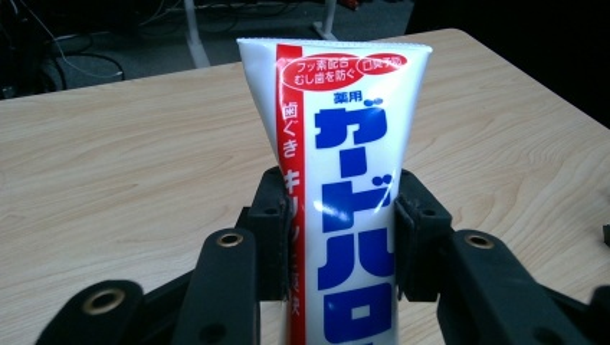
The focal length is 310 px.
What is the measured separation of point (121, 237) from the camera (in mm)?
273

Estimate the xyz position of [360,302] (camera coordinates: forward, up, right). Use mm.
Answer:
(83, -35, 15)

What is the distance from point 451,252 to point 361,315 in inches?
1.18

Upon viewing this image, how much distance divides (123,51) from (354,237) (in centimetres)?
181.4

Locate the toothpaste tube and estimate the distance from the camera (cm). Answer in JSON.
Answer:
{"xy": [338, 178], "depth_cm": 8.3}

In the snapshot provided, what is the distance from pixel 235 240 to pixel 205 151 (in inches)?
11.49

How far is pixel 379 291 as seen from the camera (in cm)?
8.4

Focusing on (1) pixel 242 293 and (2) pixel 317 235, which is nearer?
(1) pixel 242 293

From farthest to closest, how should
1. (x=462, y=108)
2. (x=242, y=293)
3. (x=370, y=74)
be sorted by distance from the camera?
1. (x=462, y=108)
2. (x=370, y=74)
3. (x=242, y=293)

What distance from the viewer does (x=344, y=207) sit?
8.3 centimetres

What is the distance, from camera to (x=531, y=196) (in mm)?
357

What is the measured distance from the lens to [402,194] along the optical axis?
0.086m

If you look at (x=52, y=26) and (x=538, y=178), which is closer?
(x=538, y=178)

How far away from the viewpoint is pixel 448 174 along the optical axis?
363mm

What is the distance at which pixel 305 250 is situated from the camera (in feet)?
0.272

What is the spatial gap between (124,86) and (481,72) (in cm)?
54.1

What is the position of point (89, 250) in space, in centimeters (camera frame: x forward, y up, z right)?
(26.3, -6.6, -18.3)

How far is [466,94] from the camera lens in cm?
47.2
